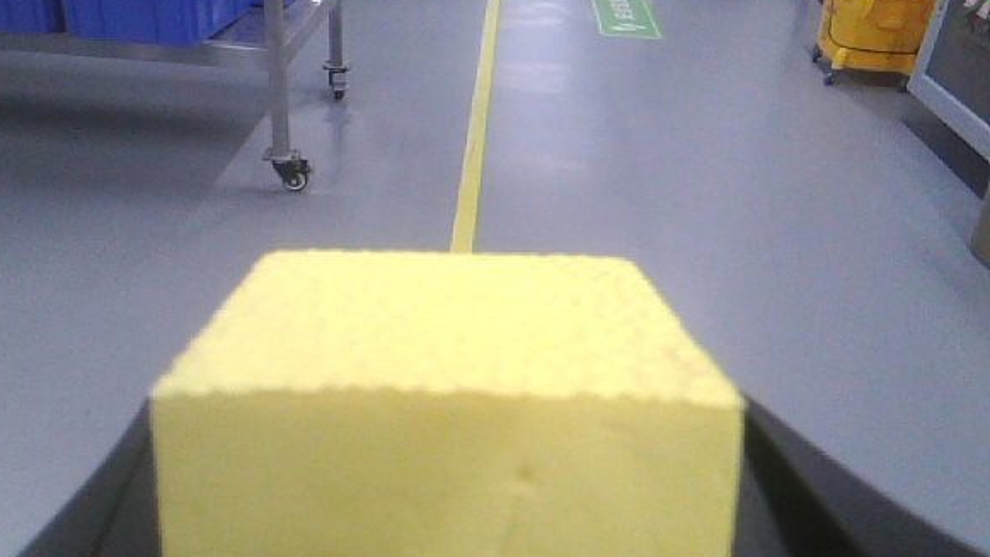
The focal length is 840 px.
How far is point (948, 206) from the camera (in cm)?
228.9
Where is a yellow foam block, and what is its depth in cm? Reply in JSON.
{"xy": [445, 406], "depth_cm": 7.2}
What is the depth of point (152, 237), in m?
1.984
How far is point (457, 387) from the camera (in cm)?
7.2
